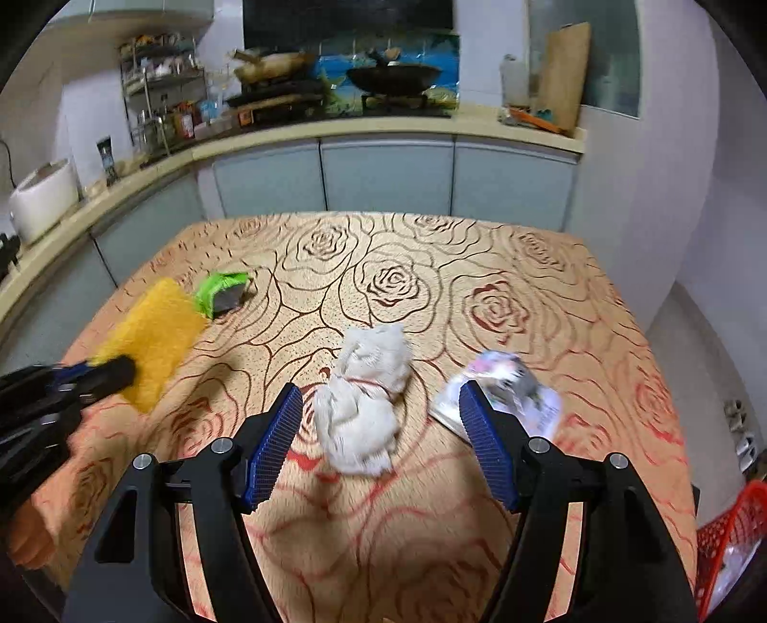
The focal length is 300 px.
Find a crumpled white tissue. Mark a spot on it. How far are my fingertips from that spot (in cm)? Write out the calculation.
Where the fingertips would meet: at (383, 396), depth ≈ 12.9 cm
Crumpled white tissue: at (367, 408), depth ≈ 14.7 cm
Ahead = object depth - fingertip depth = 14.7 - 12.9 = 1.8 cm
Right of the fingertips ≈ -0.8 cm
Down from the fingertips ≈ 1.2 cm
Straight-line distance = √(ahead² + right² + down²) = √(1.8² + (-0.8)² + 1.2²) = 2.3 cm
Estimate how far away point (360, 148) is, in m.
0.700
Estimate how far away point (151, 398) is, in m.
0.127
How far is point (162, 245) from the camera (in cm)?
65.5
